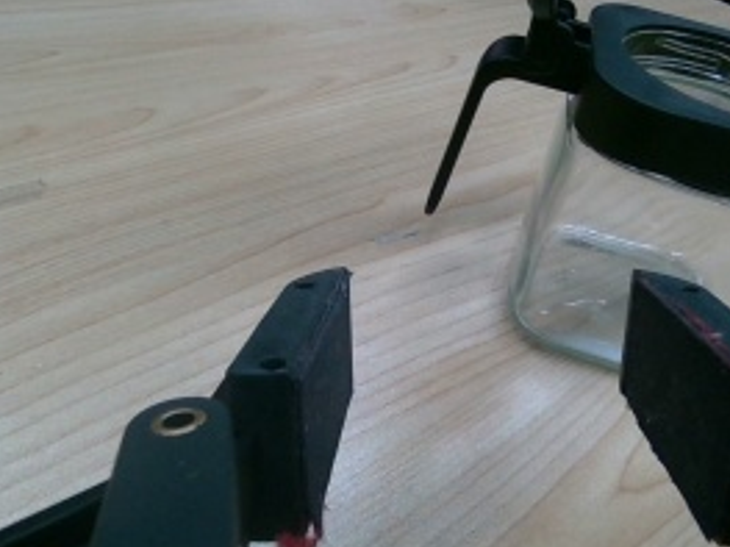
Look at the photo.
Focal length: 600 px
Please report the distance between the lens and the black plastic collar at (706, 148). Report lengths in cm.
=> 12.1
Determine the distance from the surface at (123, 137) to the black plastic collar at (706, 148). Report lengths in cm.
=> 20.3
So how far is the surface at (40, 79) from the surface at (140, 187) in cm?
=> 8.9
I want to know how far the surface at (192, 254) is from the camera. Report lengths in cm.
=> 19.6
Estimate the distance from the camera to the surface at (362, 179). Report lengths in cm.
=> 23.6
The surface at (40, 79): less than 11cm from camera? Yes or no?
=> no
